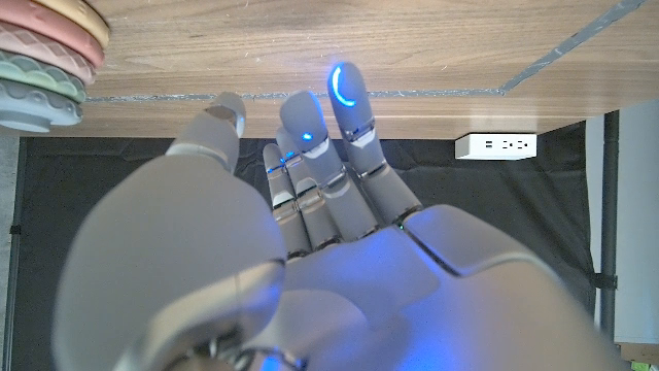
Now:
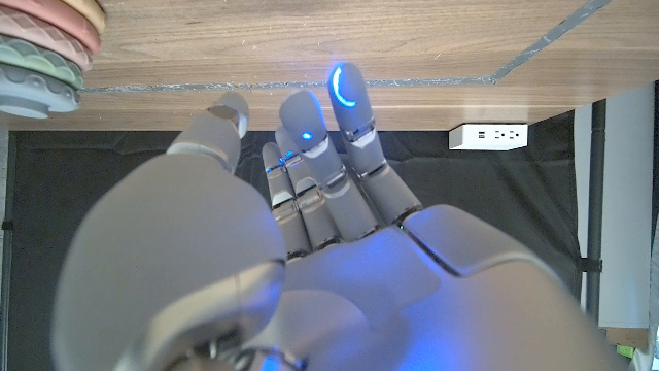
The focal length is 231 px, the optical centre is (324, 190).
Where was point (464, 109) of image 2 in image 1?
[471, 119]
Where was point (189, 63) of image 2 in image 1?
[193, 74]
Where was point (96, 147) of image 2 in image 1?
[102, 154]
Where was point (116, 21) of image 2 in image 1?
[120, 34]
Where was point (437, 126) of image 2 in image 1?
[443, 135]
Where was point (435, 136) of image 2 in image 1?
[440, 145]
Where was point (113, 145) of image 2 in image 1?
[119, 152]
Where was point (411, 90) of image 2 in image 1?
[416, 100]
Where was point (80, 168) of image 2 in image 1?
[87, 174]
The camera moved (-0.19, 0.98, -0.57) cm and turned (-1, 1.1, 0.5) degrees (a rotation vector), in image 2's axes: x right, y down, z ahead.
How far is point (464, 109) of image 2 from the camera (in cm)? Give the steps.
Same point in image 1: (471, 119)
Lens distortion: small
Corrected for the turn = (471, 119) rotated by (1, -1.1, -0.5) degrees = (465, 114)
Shift in y = 114 - 109 = 5 px, too small to triangulate
Estimated depth ≈ 43.5 cm
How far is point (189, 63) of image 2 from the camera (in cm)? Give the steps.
Same point in image 1: (193, 74)
Lens distortion: small, but non-square pixels can throw off triangulation
Estimated depth ≈ 29.0 cm
